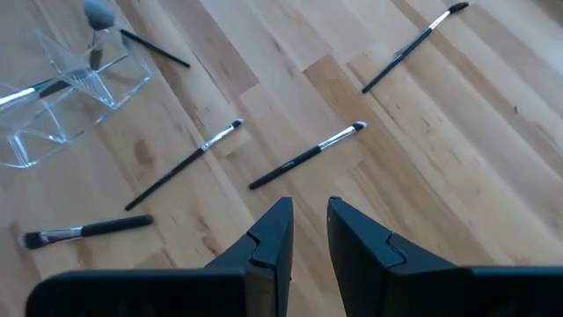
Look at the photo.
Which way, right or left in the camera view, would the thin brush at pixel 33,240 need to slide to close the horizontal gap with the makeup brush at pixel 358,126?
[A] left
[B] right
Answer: B
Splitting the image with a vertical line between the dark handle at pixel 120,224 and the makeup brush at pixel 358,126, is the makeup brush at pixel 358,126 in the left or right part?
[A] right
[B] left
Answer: A
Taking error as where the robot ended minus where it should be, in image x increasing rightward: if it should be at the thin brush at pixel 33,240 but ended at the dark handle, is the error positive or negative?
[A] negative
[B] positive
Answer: B
